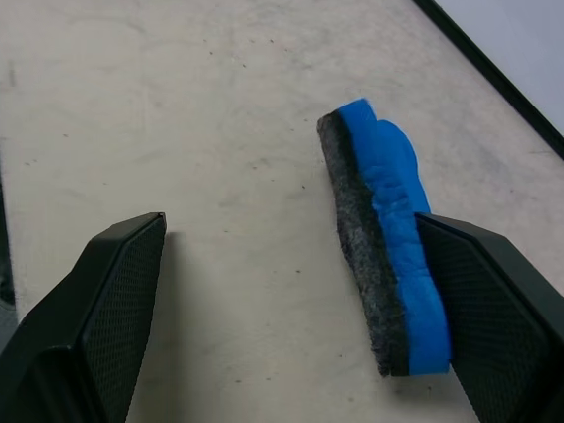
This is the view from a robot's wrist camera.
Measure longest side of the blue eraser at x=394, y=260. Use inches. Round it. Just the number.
3
